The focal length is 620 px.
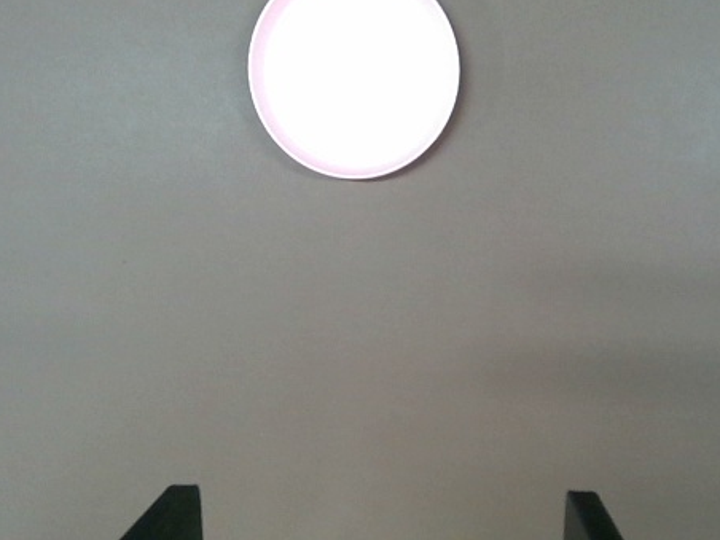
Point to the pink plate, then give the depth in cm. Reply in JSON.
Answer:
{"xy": [354, 69], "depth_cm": 60.1}

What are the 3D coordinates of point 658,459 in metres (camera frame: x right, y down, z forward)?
(0.321, 0.204, 0.626)

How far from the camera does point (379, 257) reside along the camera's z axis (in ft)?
2.074

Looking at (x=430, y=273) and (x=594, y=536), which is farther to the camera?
(x=430, y=273)

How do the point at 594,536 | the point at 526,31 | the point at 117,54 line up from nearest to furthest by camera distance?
1. the point at 594,536
2. the point at 526,31
3. the point at 117,54

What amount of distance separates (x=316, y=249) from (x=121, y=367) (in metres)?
0.246

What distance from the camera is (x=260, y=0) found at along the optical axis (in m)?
0.611

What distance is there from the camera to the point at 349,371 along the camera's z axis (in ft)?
2.138

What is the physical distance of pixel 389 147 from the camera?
605 millimetres

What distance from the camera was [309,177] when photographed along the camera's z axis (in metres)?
0.628

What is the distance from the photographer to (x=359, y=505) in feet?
2.200

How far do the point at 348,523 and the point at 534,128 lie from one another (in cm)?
46.5

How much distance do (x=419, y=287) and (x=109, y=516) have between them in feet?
1.427

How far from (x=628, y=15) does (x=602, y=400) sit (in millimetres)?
385

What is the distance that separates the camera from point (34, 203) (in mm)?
665

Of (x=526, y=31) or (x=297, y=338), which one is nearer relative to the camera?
(x=526, y=31)

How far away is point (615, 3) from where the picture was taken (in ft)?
1.881

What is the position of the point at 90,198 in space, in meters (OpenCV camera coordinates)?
(-0.272, -0.072, 0.658)
